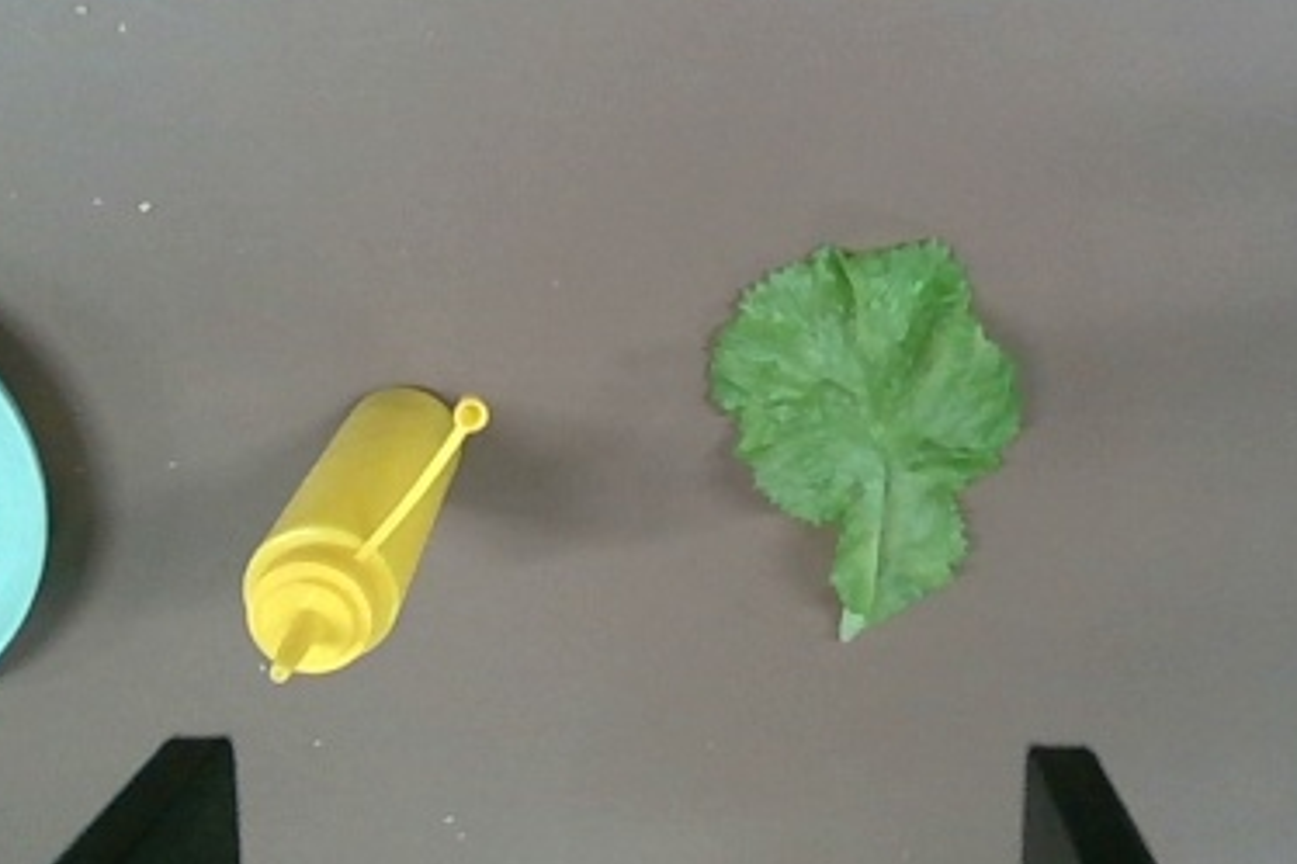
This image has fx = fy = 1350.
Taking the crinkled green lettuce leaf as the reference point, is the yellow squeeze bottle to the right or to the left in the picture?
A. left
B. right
A.

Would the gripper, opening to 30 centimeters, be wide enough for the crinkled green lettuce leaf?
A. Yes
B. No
A.

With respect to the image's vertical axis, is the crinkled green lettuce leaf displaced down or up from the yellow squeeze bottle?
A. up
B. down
A.

